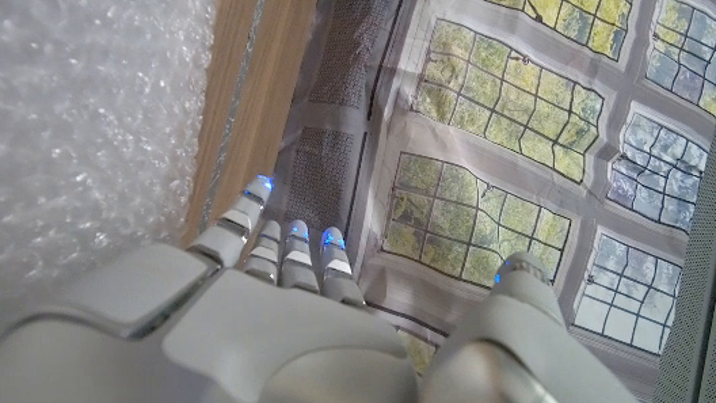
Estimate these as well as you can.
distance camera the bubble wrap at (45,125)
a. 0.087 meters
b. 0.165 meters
a.
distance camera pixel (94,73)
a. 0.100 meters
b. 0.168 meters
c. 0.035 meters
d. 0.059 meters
a.
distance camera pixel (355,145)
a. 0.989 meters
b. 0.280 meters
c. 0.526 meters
c.
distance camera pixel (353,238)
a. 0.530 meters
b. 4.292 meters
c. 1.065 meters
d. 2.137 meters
a.
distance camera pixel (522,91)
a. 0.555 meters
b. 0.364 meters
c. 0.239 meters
a.
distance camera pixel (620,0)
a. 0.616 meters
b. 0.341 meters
a.
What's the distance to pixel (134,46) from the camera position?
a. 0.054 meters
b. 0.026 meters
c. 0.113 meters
c.
